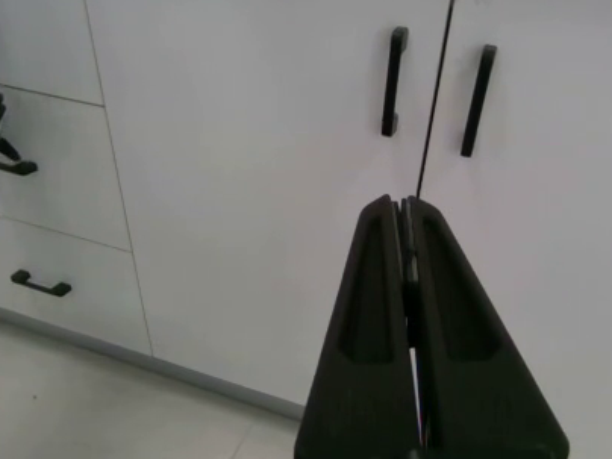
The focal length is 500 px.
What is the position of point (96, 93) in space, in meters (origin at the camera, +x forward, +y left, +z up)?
(0.641, 0.260, 0.170)

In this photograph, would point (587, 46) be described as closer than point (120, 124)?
Yes

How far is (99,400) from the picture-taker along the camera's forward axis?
2.854ft

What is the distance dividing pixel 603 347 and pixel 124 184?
66.2 cm

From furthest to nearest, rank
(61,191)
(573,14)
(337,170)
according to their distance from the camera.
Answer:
(61,191) → (337,170) → (573,14)

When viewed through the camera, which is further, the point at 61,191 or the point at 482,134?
the point at 61,191

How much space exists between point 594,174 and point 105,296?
748 millimetres

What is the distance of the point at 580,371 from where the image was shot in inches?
23.85

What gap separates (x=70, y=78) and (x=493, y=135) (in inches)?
20.41

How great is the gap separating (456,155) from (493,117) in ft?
0.18

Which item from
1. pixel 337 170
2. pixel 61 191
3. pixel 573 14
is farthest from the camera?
pixel 61 191

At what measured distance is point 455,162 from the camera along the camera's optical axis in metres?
0.52

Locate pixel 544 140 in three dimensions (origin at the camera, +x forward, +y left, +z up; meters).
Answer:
(0.466, -0.237, 0.089)

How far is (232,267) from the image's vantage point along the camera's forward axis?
2.355 ft

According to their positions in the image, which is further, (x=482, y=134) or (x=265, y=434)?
(x=265, y=434)

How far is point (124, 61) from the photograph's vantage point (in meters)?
0.60

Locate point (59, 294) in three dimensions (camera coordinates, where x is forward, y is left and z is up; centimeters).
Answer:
(88.7, 41.6, -11.1)

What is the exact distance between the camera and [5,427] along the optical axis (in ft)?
2.77

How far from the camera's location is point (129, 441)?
0.81m

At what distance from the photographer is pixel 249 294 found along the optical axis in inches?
29.01

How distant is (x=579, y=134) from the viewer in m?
0.45

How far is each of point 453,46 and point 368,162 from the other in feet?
0.51

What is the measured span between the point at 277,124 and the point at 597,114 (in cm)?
33.4
